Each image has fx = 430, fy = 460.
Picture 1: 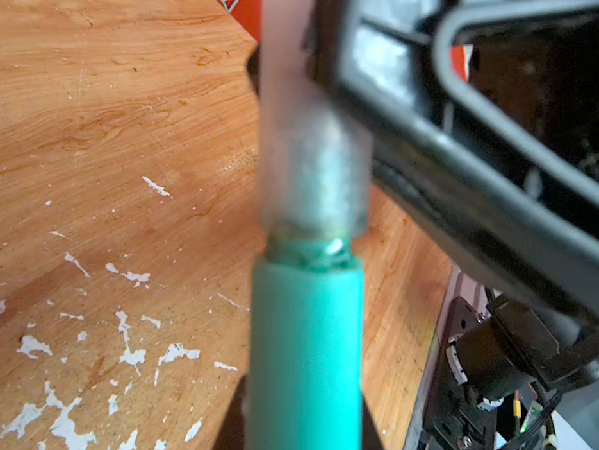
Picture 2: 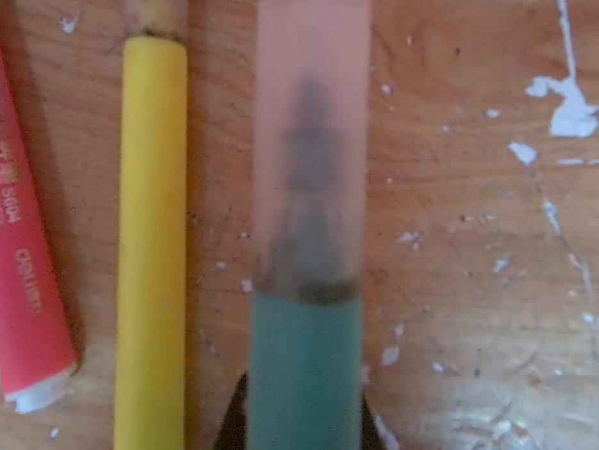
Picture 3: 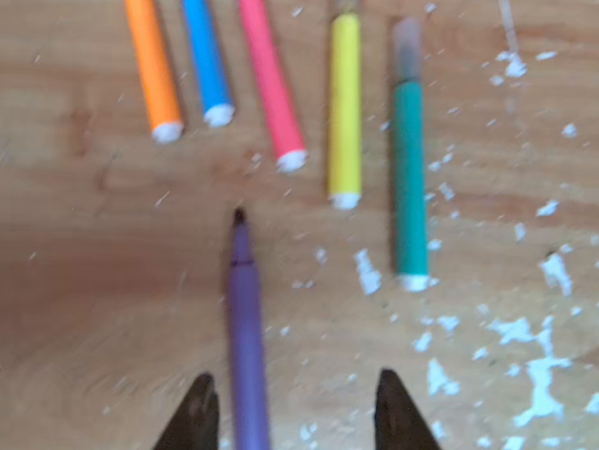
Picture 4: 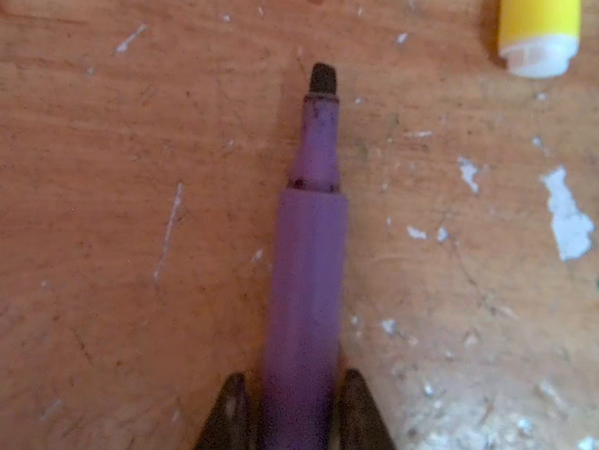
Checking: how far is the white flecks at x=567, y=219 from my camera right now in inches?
It's 4.1 inches away.
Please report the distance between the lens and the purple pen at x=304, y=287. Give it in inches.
Around 3.5 inches.
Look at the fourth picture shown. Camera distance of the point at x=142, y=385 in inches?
Estimated at 4.1 inches.
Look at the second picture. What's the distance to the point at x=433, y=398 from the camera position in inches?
That's 4.3 inches.
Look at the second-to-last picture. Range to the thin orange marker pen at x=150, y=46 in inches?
Approximately 8.5 inches.
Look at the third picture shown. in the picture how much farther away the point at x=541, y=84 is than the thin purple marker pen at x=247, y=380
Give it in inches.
About 1.5 inches further away.
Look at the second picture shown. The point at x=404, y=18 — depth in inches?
It's roughly 4.0 inches from the lens.
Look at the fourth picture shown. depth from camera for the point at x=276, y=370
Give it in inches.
About 3.6 inches.
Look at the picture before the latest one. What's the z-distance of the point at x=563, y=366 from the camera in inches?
It's about 8.9 inches away.
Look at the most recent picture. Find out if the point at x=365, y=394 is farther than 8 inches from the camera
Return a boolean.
False
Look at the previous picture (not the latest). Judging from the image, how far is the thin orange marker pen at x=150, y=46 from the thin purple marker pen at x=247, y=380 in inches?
It's about 6.4 inches.
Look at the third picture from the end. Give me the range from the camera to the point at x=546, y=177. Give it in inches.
Estimated at 4.0 inches.
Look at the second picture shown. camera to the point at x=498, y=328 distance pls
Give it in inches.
I'd say 4.2 inches.
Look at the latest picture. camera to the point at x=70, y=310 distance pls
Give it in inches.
The camera is 4.0 inches from the point at x=70, y=310.
